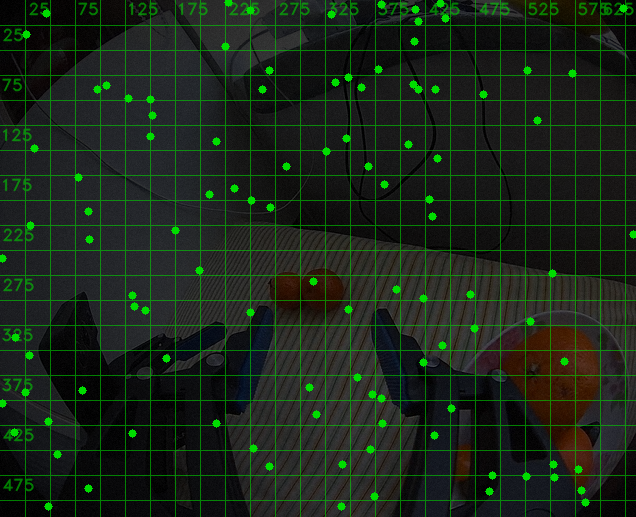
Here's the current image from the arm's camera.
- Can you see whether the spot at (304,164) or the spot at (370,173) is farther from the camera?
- The spot at (304,164)
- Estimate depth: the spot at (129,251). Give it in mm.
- About 267 millimeters
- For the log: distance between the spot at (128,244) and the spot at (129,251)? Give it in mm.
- About 10 millimeters
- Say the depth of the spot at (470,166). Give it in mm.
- About 256 millimeters
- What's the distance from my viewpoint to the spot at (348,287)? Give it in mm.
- About 234 millimeters
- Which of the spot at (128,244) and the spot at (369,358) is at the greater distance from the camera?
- The spot at (128,244)
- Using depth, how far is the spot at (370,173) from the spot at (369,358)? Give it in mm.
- About 267 millimeters
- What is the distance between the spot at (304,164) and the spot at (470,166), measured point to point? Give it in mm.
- About 270 millimeters
